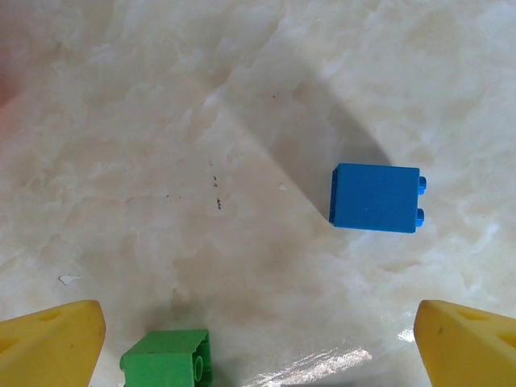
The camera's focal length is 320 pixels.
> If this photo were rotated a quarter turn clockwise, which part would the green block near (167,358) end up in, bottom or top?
Top.
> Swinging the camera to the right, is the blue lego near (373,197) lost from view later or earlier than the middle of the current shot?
Later.
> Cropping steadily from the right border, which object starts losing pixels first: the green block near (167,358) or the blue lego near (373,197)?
The blue lego.
